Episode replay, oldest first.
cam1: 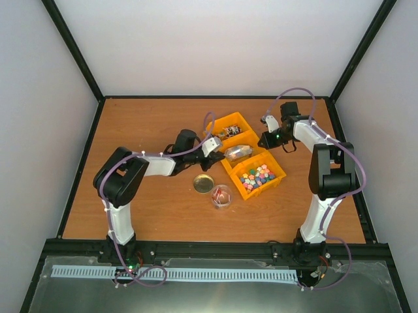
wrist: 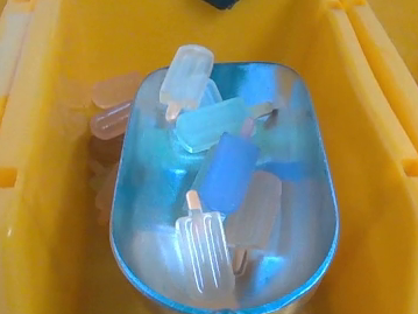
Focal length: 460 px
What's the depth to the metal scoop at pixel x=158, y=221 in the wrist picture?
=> 12.3 cm
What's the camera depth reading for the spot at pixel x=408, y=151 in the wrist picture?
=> 13.6 cm
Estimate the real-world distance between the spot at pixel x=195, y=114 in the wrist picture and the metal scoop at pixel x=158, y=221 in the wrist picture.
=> 4.2 cm
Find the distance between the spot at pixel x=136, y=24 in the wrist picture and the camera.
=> 21.1 cm
